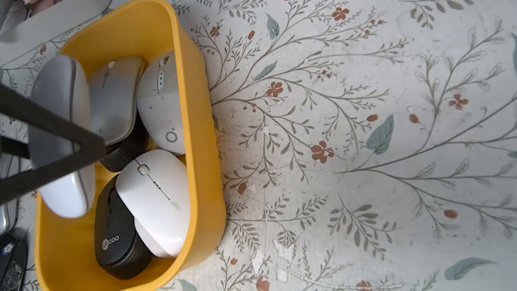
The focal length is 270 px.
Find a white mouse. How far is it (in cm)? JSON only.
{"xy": [155, 200], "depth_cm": 22.2}
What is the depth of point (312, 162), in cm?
23.7
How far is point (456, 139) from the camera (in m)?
0.208
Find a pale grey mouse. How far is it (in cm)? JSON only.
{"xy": [66, 196], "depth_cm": 19.0}
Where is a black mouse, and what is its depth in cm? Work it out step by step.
Location: (117, 237)
Edge pixels: (99, 197), (132, 277)
Size in pixels = √((132 - 99)² + (277 - 197)²) = 87 px
Physical size ≈ 8.4 cm
Distance = focal length × physical size / size in pixels = 270 × 8.4 / 87 = 26.1 cm
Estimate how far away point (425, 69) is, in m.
0.227
